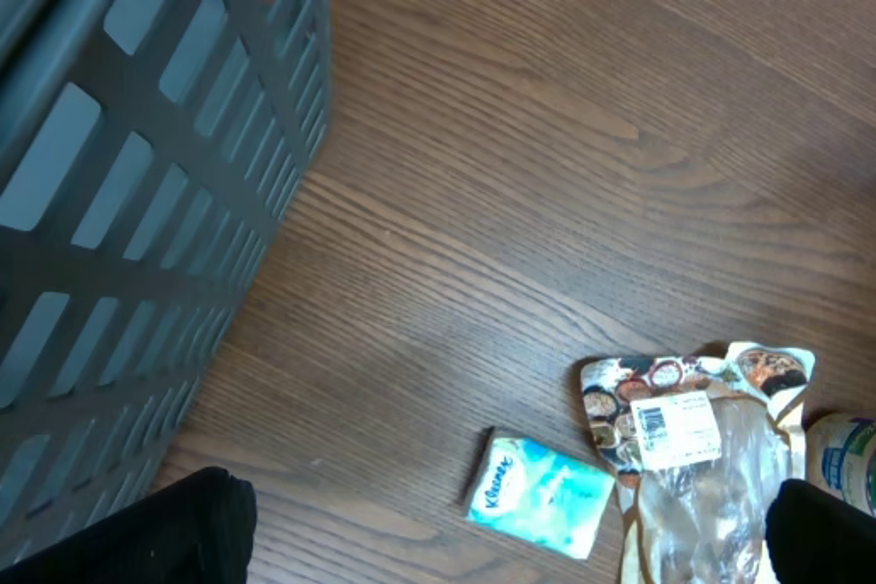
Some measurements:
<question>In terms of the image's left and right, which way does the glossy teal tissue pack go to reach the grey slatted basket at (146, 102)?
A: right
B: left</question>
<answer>B</answer>
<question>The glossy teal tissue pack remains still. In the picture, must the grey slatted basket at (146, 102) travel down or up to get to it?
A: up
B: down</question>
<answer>B</answer>
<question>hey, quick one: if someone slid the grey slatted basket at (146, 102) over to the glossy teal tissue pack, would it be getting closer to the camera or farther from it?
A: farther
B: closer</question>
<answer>A</answer>
